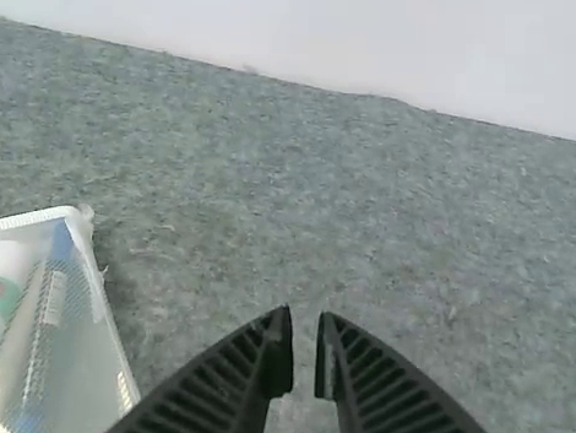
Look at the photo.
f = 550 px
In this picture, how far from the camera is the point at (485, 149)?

42.0 centimetres.

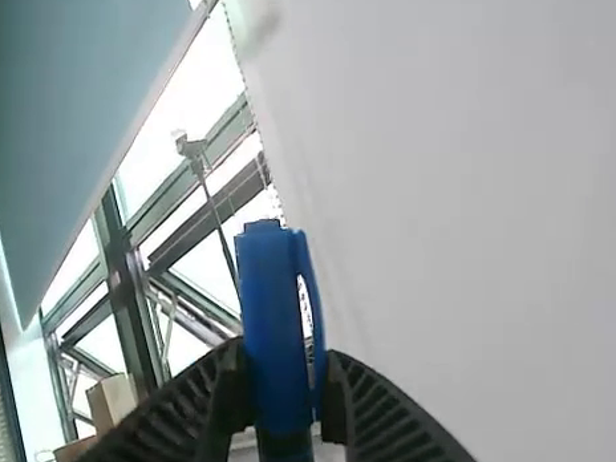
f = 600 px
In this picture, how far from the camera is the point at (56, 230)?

135.9 centimetres.

